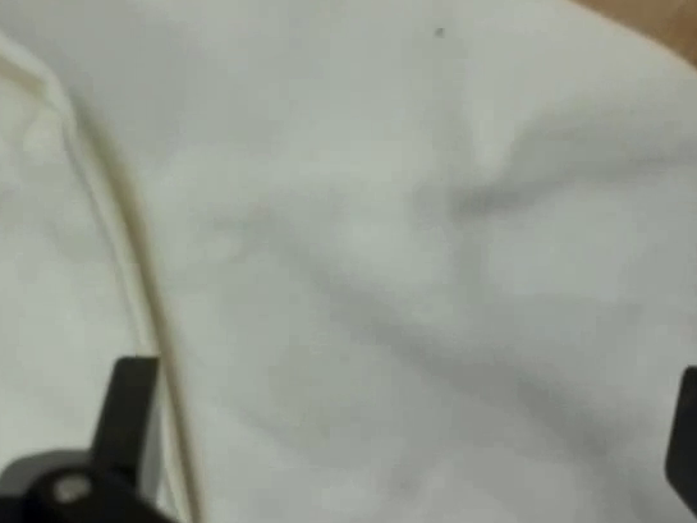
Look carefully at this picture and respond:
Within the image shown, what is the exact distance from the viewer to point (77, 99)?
0.202 m

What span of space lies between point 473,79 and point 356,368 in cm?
6.4

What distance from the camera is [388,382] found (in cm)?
20.4

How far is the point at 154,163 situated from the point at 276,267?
35 mm

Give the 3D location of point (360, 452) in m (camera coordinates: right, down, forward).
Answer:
(0.002, 0.043, 0.210)

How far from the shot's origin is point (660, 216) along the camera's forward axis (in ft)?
0.602

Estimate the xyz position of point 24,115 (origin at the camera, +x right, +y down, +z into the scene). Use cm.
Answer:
(-6.8, -3.1, 19.4)

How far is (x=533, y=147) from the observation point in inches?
7.25

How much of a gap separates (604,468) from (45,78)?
144 millimetres

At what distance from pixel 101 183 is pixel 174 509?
7.7 cm

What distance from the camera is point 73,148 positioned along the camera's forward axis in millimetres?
191

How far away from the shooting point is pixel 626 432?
0.198m

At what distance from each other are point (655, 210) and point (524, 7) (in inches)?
1.86

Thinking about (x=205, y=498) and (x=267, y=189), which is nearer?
(x=267, y=189)

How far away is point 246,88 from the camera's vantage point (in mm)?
200

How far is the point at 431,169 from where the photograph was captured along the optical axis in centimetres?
18.9

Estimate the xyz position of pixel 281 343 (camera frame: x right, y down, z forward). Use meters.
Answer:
(-0.015, 0.018, 0.202)

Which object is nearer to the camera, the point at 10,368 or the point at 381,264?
the point at 381,264

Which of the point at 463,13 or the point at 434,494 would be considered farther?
the point at 434,494

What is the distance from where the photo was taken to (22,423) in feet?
0.732

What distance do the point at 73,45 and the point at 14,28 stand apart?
0.016m
